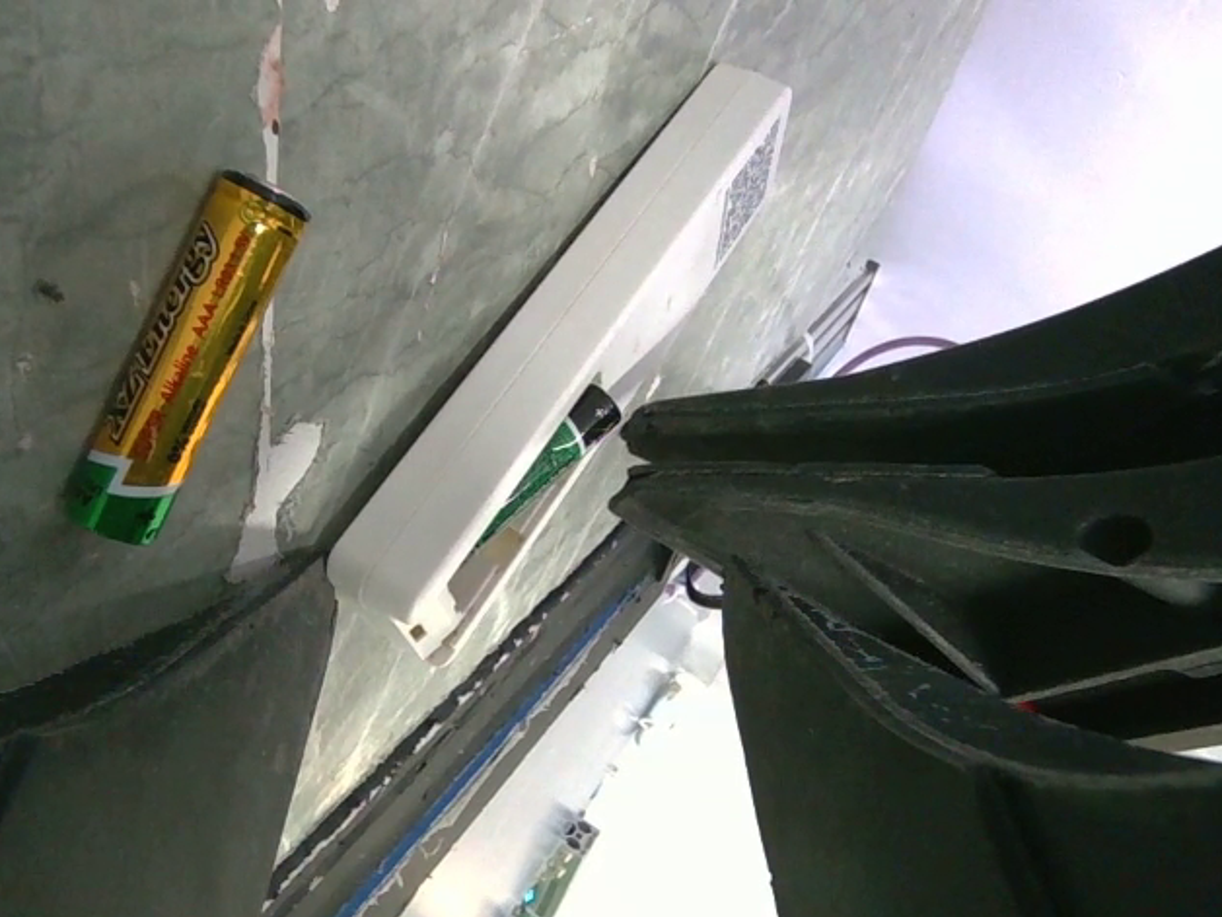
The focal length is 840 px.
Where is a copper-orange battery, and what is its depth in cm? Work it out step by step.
Pixel: (246, 232)
Edge pixels: (99, 533), (267, 186)
Apparent size = √((267 - 99)² + (533 - 186)²) = 386 px
Physical size ≈ 4.2 cm
Depth = focal length × physical size / apparent size = 840 × 4.2 / 386 = 9.1 cm
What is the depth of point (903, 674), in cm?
9.2
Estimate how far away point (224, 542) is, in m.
0.125
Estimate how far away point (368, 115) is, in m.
0.107
